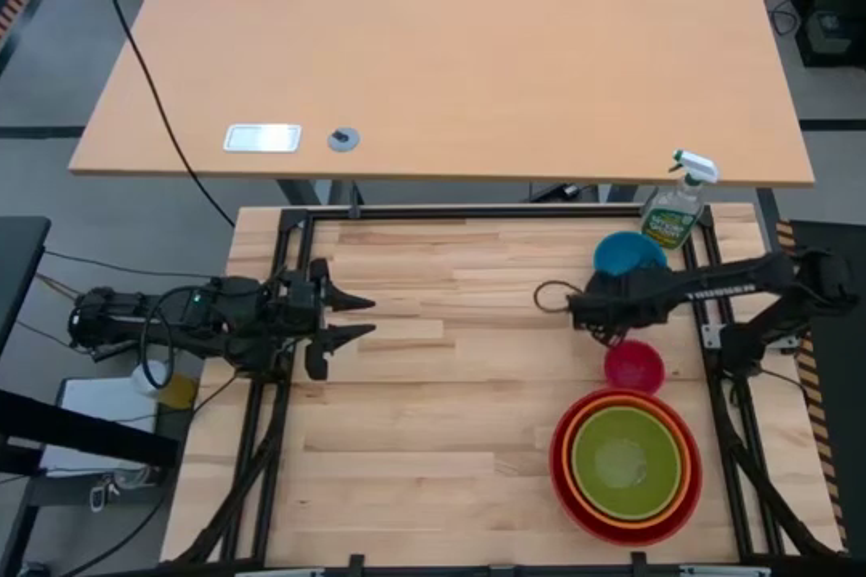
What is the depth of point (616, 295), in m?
0.807
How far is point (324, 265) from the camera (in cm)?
79.6
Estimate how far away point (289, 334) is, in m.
0.760
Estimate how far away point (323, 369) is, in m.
0.725
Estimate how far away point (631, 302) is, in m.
0.748
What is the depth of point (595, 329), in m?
0.941
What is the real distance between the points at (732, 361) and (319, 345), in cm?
70.1
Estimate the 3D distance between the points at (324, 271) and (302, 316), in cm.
9.4
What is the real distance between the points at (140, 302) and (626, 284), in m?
0.726
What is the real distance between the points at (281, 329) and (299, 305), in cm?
7.4
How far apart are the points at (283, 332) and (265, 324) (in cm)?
2.7
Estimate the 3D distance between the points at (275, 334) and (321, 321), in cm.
6.8
